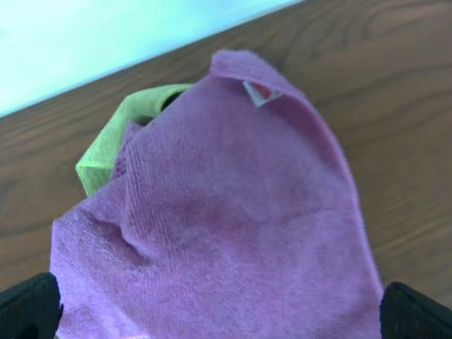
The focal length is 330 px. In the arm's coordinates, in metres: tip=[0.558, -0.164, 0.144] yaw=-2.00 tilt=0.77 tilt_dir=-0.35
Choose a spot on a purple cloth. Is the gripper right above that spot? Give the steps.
Purple cloth: at (214, 262)
Spot straight below the gripper: (233, 302)
Offset right in the image ≈ -0.011 m
Offset up in the image ≈ 0.021 m
Image right, in the arm's axes = (cos(yaw), sin(yaw)) = (cos(-2.00), sin(-2.00)) = (-0.416, -0.909)
Image up, in the arm's axes = (-sin(yaw), cos(yaw)) = (0.909, -0.416)
Move = offset right × image right + offset up × image up = -0.011 × (-0.416, -0.909) + 0.021 × (0.909, -0.416) = (0.024, 0.001) m
Goal = tip + move = (0.558, -0.164) + (0.024, 0.001) = (0.582, -0.163) m
Length of the move = √(0.024² + 0.001²) = 0.024 m
Lined up (within 0.02 m)? 0.024 ≥ 0.02, so no
